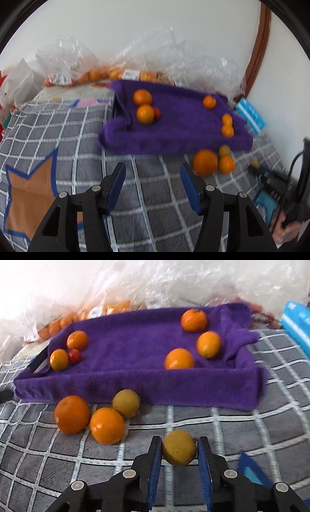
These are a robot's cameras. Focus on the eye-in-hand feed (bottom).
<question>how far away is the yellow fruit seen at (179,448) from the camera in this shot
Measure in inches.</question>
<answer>4.1in</answer>
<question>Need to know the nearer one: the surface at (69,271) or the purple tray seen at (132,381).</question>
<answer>the purple tray seen at (132,381)</answer>
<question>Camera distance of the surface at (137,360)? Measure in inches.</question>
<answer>9.2in</answer>
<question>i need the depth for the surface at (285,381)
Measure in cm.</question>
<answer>16.2cm</answer>
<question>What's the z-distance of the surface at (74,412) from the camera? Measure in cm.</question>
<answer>15.3cm</answer>
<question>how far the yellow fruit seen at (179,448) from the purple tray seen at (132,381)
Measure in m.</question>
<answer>0.082m</answer>
